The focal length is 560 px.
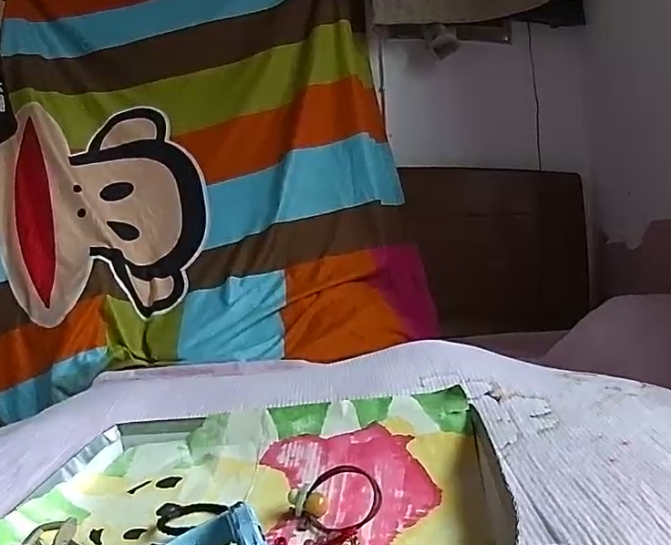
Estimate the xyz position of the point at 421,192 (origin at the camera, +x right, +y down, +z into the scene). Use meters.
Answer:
(0.273, -0.258, 1.760)

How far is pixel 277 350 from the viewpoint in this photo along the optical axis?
1346mm

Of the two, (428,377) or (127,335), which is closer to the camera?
(428,377)

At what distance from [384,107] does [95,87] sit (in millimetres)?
939

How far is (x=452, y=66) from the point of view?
5.866ft

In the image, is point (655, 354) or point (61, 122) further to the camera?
point (61, 122)

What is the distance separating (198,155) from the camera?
5.511ft

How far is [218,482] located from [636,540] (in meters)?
0.33

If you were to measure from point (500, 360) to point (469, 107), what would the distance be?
4.410ft

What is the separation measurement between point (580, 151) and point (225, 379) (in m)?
1.57

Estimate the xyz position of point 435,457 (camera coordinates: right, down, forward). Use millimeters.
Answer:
(81, 143, 421)

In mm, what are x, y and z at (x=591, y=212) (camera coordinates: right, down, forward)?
(859, -234, 1756)

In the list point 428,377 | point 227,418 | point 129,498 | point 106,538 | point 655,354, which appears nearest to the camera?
point 106,538

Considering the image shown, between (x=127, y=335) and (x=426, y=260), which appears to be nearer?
(x=127, y=335)

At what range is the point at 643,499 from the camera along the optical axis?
1.008 feet

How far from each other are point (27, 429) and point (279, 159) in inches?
49.25

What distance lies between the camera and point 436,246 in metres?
1.75

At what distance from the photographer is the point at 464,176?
1.76 meters

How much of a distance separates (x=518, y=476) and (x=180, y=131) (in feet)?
5.13

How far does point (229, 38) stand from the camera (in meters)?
1.72

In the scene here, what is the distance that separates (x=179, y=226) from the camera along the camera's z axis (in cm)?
161.5

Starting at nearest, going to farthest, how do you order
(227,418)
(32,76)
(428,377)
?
(227,418)
(428,377)
(32,76)

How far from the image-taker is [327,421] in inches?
18.79
